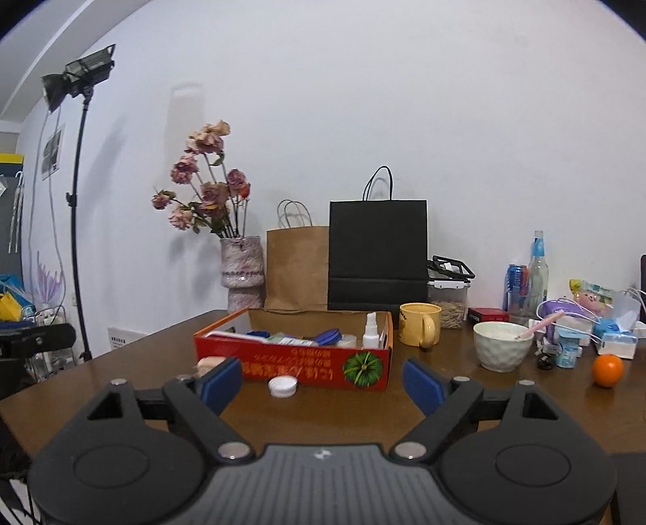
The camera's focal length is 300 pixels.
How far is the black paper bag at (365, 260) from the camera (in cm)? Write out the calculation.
Actual size ≈ 25.2 cm
Edge pixels: (328, 260), (427, 262)
Size in pixels = √((427 − 328)² + (262 − 260)²) = 99 px
Depth = focal length × actual size / size in pixels = 300 × 25.2 / 99 = 76.4 cm
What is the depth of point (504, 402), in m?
0.078
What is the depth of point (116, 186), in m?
1.096
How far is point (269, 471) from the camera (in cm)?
4.9
